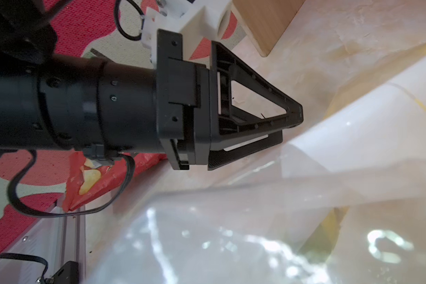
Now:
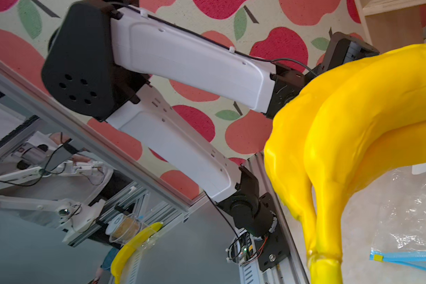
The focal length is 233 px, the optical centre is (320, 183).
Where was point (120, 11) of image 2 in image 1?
moved
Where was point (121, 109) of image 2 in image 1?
moved
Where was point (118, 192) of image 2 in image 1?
out of view
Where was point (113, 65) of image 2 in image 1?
moved
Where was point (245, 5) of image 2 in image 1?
out of view
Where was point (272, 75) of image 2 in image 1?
moved
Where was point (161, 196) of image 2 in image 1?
out of view
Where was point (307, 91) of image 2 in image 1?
moved
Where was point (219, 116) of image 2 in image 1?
out of view
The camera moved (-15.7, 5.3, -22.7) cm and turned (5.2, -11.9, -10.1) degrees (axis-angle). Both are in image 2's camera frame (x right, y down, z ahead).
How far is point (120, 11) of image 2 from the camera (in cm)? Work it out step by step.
In image 1: it moved, so can't triangulate
Estimated depth ≈ 22.5 cm
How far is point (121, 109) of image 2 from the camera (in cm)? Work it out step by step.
In image 1: it moved, so can't triangulate
Estimated depth ≈ 27.3 cm
